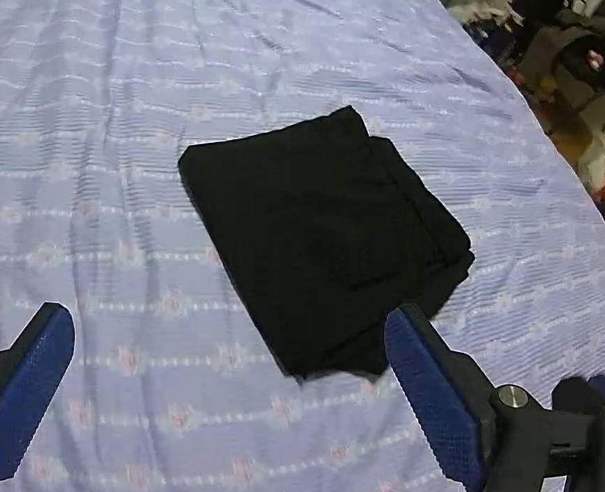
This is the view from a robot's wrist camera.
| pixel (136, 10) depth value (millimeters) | 566 |
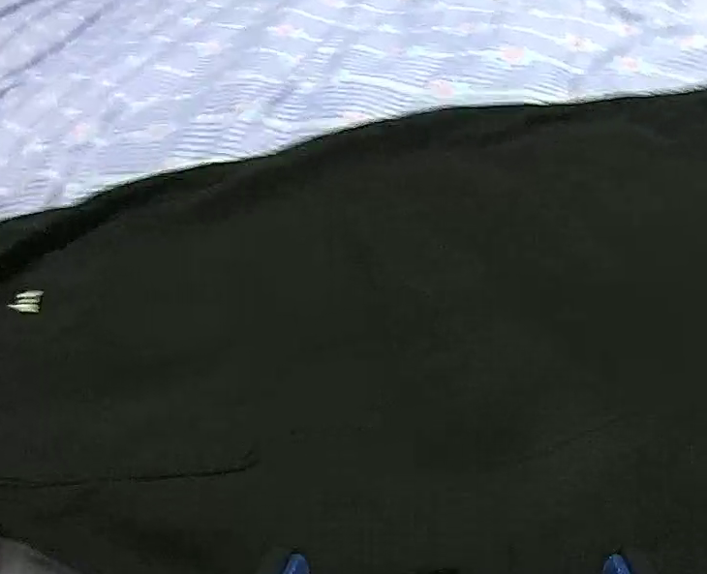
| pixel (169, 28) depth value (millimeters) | 657 |
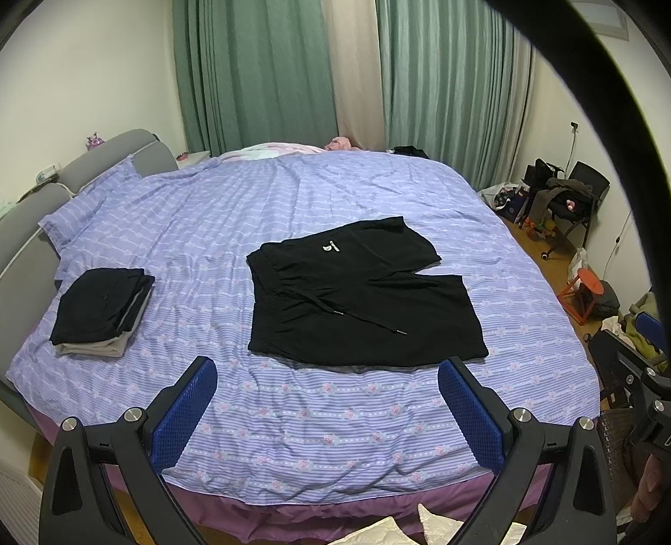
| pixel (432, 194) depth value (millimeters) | 1118 |
